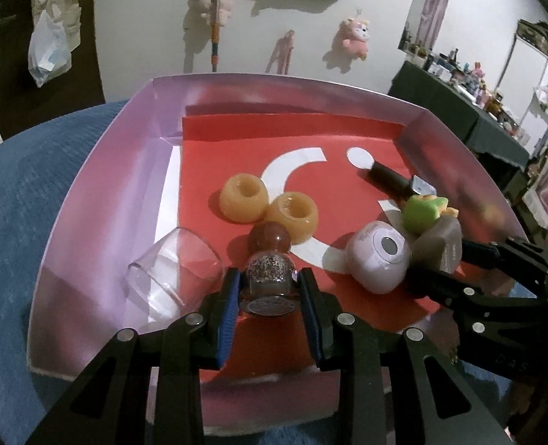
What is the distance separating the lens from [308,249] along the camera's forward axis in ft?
0.51

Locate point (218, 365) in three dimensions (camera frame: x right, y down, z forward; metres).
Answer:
(-0.018, 0.048, 0.065)

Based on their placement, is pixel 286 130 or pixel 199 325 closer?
pixel 199 325

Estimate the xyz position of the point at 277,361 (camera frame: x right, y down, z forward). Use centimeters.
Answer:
(0.2, 7.5, 10.8)

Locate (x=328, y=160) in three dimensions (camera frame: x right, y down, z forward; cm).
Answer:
(5.4, -6.1, 21.9)

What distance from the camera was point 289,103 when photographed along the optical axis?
0.20 meters

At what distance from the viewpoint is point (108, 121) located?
0.719 feet

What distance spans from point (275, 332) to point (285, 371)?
2.4 centimetres

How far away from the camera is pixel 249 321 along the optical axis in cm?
12.1

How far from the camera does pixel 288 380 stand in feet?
0.33

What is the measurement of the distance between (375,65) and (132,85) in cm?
145.5

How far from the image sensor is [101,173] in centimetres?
9.9

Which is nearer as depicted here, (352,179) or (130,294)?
(130,294)

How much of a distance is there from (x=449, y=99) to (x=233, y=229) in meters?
1.31

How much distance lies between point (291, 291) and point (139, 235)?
0.355 feet

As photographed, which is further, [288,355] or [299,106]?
[299,106]

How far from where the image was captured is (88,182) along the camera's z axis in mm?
87

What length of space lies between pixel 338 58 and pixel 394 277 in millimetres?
1372

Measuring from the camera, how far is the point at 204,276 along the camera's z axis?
0.13 m

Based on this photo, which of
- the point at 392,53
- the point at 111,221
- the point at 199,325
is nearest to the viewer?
the point at 199,325

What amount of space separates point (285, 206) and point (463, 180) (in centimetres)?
20.3

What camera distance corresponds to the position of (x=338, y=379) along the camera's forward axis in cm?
10.5

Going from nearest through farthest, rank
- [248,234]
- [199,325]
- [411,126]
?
1. [199,325]
2. [248,234]
3. [411,126]
